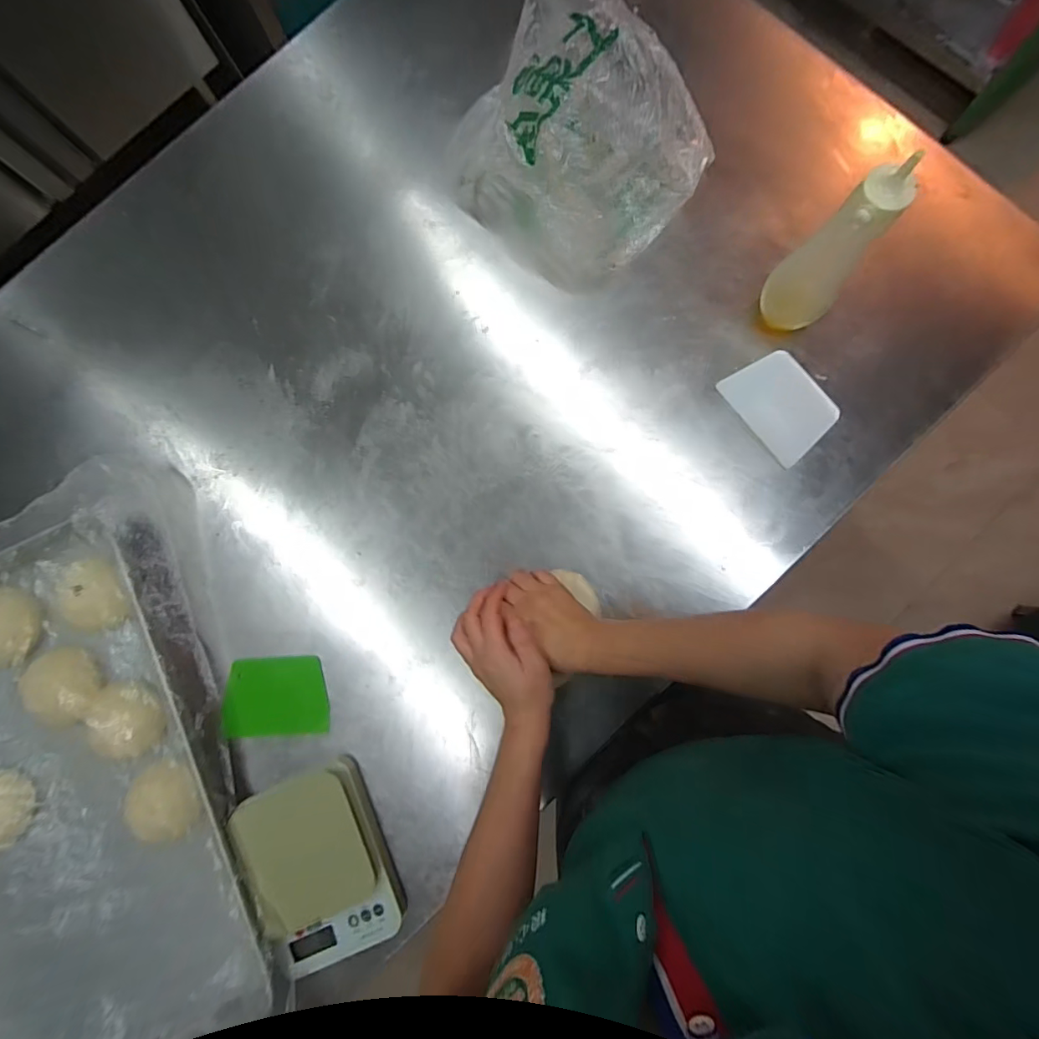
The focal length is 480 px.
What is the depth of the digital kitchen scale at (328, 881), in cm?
54.2
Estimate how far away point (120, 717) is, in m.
0.551
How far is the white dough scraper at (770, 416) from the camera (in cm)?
59.6
